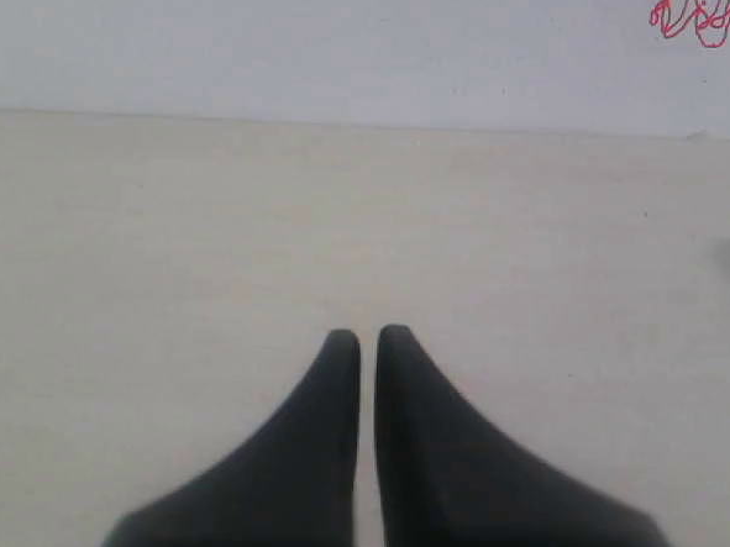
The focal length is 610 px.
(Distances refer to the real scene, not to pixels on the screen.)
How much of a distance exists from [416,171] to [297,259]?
18.9cm

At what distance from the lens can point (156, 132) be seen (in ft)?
2.112

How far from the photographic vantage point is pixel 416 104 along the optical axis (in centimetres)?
65.9

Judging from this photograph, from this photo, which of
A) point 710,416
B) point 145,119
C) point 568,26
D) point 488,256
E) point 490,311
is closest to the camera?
point 710,416

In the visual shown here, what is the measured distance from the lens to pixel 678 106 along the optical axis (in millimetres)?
651

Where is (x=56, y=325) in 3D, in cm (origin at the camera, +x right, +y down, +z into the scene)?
(-20.0, 3.3, 40.1)

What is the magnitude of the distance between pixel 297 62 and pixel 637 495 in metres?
0.507

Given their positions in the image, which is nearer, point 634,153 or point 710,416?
point 710,416

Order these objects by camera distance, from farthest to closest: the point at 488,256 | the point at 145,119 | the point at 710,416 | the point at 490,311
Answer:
the point at 145,119, the point at 488,256, the point at 490,311, the point at 710,416

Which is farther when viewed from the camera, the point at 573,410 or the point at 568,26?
the point at 568,26

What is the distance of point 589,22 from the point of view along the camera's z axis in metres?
0.596

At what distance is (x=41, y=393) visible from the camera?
1.174 feet

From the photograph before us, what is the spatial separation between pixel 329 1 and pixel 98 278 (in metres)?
0.349

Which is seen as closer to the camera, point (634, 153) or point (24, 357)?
point (24, 357)

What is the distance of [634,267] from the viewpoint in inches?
18.56

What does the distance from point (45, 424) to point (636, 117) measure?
62.3cm

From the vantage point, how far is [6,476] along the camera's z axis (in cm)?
31.8

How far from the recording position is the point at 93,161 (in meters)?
0.587

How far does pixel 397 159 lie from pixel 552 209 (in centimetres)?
16.4

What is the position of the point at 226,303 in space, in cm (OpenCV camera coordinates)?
(-9.6, 2.0, 42.4)

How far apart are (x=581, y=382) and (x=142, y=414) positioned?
257 millimetres

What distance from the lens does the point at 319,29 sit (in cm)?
61.0

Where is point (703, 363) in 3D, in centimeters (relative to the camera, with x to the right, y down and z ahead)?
(21.4, 5.7, 39.1)
